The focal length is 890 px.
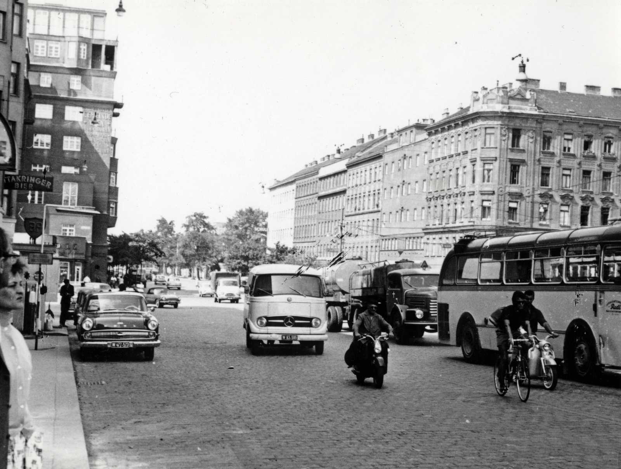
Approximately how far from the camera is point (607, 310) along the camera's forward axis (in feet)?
55.8

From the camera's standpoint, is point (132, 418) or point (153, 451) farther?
point (132, 418)

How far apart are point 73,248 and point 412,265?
46.7 m

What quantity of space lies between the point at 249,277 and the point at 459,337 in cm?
610

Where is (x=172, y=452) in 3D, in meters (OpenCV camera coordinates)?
(-1.39, 2.20, 9.00)

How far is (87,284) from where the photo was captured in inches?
1881

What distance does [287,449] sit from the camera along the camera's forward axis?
9.22 m

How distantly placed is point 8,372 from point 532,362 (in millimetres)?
11315

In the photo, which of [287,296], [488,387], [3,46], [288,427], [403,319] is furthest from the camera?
[3,46]

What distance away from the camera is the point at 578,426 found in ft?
36.8

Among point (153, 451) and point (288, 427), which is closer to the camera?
point (153, 451)

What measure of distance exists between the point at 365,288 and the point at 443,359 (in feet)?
41.3

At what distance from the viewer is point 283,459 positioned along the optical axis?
8656 millimetres

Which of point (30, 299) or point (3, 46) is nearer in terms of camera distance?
point (30, 299)

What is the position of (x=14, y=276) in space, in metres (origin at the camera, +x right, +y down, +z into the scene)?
(-1.55, 0.22, 4.67)

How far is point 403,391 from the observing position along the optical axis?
14.9 metres

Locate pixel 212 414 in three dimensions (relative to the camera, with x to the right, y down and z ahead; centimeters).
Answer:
(-128, 236, 1164)

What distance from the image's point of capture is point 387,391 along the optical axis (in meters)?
14.8

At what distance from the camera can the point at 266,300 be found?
23.0 m

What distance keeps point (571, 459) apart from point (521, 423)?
2.46m

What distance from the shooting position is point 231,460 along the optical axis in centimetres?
855

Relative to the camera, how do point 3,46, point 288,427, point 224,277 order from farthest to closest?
point 224,277 → point 3,46 → point 288,427

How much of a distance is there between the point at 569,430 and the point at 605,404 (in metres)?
3.40
